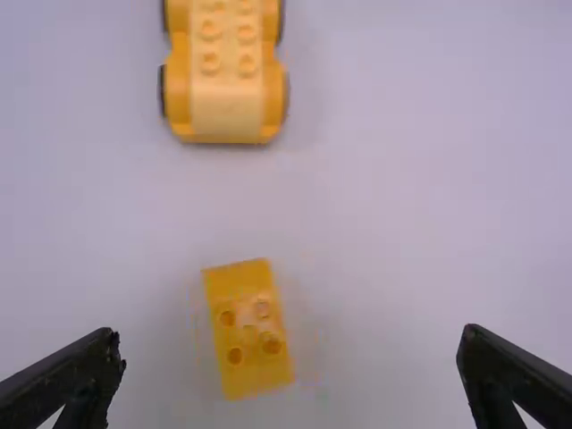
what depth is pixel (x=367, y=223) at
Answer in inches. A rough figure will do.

Roughly 8 inches.

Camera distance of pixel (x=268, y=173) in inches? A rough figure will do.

I'd estimate 8 inches.

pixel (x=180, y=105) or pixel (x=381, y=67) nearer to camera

Pixel (x=180, y=105) is closer.

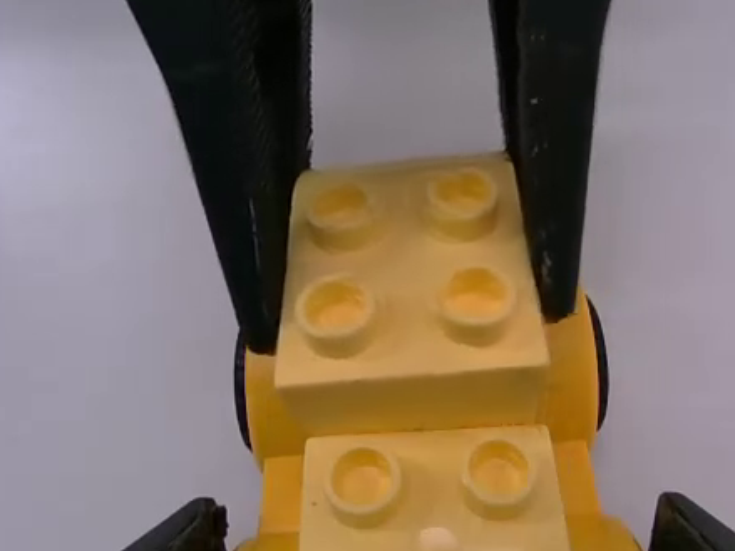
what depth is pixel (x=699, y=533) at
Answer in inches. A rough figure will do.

Roughly 3 inches.

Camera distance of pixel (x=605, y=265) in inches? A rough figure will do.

I'd estimate 6 inches.

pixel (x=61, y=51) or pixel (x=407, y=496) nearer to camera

Pixel (x=407, y=496) is closer.

